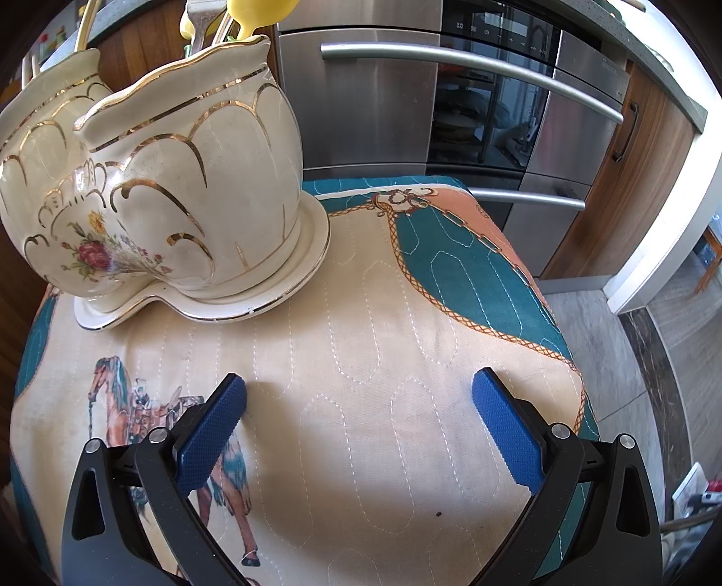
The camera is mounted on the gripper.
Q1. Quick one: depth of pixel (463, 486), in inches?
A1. 3.3 in.

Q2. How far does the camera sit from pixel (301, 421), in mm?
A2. 102 mm.

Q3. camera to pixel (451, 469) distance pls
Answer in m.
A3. 0.089 m.

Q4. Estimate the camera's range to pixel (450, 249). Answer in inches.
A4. 6.1 in.

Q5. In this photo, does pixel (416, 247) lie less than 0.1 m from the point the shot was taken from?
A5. No.

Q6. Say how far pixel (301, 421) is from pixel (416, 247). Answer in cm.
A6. 10.9 cm.

